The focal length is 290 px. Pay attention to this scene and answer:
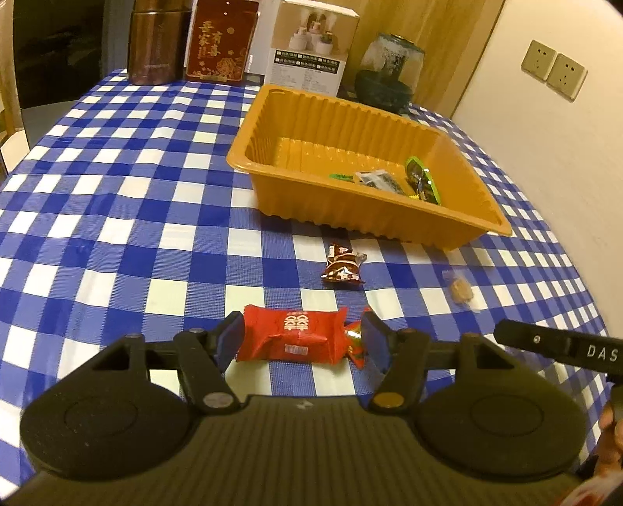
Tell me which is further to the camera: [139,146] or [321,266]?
[139,146]

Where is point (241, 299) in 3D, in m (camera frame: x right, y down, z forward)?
(-0.044, 0.036, 0.198)

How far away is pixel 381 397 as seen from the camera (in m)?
0.061

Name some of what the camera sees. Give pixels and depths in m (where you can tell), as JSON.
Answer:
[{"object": "brown wrapped candy", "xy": [343, 267], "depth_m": 0.226}, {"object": "red snack pack", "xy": [294, 339], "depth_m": 0.159}, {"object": "clear-wrapped brown biscuit", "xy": [460, 290]}, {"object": "brown canister", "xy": [156, 43], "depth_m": 0.351}, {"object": "red tin", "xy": [220, 41], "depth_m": 0.393}, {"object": "small red-orange candy", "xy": [356, 339]}]

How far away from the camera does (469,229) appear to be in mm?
249

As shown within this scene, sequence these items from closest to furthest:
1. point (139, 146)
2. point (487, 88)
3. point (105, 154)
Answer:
1. point (105, 154)
2. point (139, 146)
3. point (487, 88)

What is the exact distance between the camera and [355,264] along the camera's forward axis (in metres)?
0.229

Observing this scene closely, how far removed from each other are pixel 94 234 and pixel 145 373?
185 mm

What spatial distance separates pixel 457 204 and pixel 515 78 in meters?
0.491

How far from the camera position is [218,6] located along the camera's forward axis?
34.1cm

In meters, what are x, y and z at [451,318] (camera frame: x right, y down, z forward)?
(0.131, 0.064, 0.230)

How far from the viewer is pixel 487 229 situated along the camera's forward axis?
229mm

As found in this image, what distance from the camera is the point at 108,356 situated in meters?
0.069

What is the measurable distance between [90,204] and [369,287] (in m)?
0.259

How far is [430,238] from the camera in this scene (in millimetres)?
274

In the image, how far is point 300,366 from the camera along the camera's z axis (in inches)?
6.89

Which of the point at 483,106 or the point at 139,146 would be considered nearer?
the point at 139,146

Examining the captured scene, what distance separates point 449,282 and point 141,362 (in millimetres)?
268
